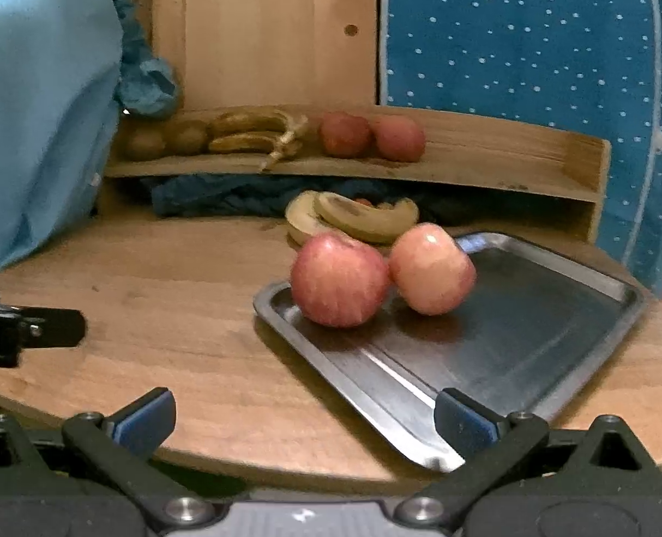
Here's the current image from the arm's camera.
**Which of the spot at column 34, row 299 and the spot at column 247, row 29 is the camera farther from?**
The spot at column 247, row 29

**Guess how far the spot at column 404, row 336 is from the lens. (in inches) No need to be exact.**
10 inches

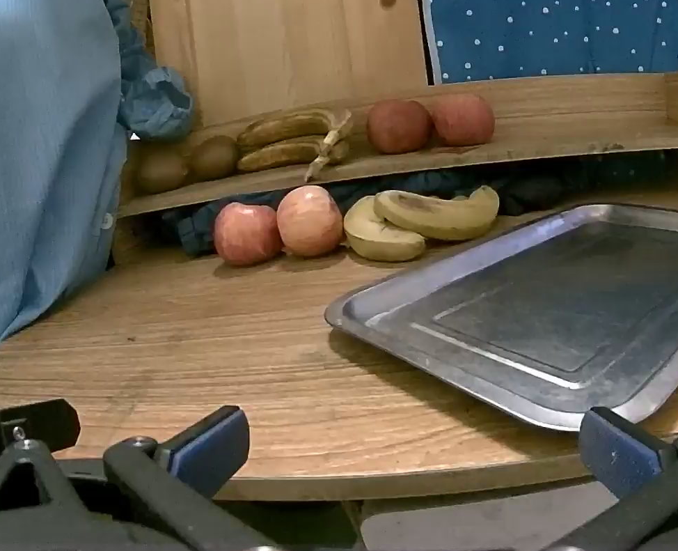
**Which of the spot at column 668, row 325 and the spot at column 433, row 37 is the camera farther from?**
The spot at column 433, row 37

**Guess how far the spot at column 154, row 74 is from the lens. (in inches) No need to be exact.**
22 inches

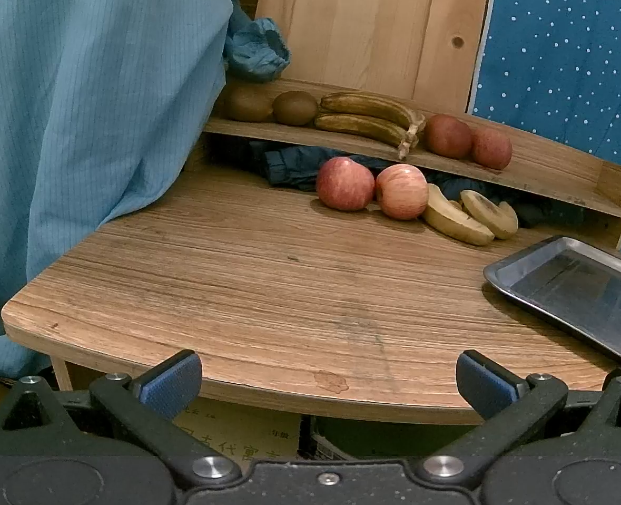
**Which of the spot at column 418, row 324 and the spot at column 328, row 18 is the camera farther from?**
The spot at column 328, row 18

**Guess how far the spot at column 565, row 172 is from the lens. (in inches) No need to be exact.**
22 inches

